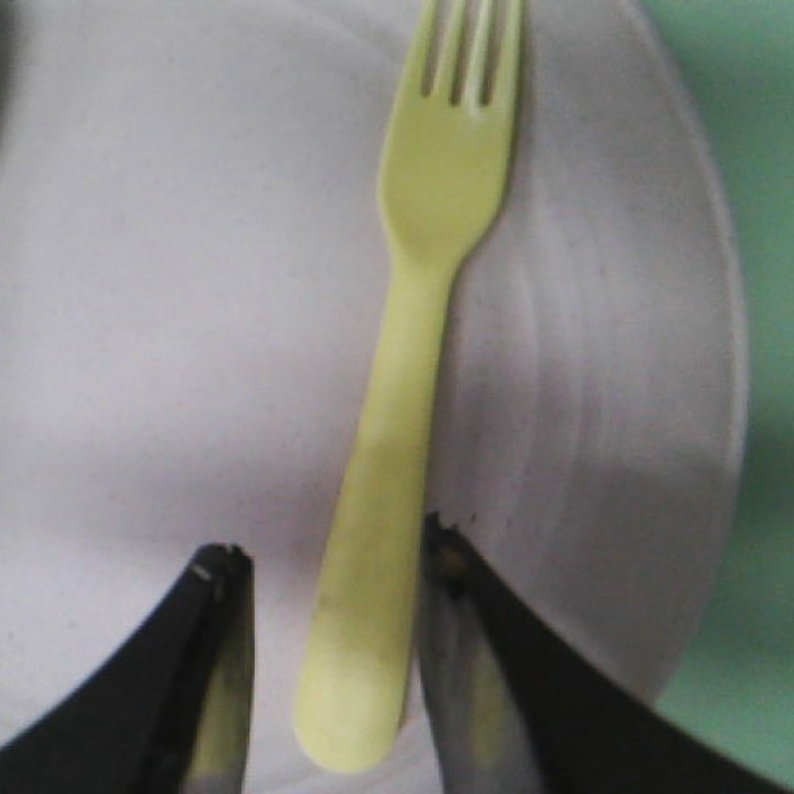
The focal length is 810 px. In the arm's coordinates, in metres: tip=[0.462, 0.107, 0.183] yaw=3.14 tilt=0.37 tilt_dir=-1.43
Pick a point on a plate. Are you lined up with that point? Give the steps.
Plate: pixel (136, 343)
Going straight down, the gripper lands at: (350, 536)
Gap right in the picture ≈ -0.045 m
Gap up in the picture ≈ 0.041 m
Picture right, in the arm's axes = (cos(yaw), sin(yaw)) = (cos(3.14), sin(3.14)) = (-1.000, 0.002)
Picture up, in the arm's axes = (-sin(yaw), cos(yaw)) = (-0.002, -1.000)
Move = gap right · picture right + gap up · picture up = -0.045 · (-1.000, 0.002) + 0.041 · (-0.002, -1.000) = (0.045, -0.041) m
Target = tip + move = (0.462, 0.107) + (0.045, -0.041) = (0.507, 0.066) m
Distance to move = √(0.045² + (-0.041)²) = 0.061 m
Lined up (within 0.02 m)? 0.061 ≥ 0.02, so no
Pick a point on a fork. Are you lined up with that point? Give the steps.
Fork: pixel (449, 141)
Going straight down, the gripper lands at: (350, 536)
Gap right in the picture ≈ 0.022 m
Gap up in the picture ≈ 0.079 m
Picture right, in the arm's axes = (cos(yaw), sin(yaw)) = (cos(3.14), sin(3.14)) = (-1.000, 0.002)
Picture up, in the arm's axes = (-sin(yaw), cos(yaw)) = (-0.002, -1.000)
Move = gap right · picture right + gap up · picture up = 0.022 · (-1.000, 0.002) + 0.079 · (-0.002, -1.000) = (-0.022, -0.079) m
Target = tip + move = (0.462, 0.107) + (-0.022, -0.079) = (0.440, 0.028) m
Distance to move = √((-0.022)² + (-0.079)²) = 0.082 m
Lined up (within 0.02 m)? 0.082 ≥ 0.02, so no
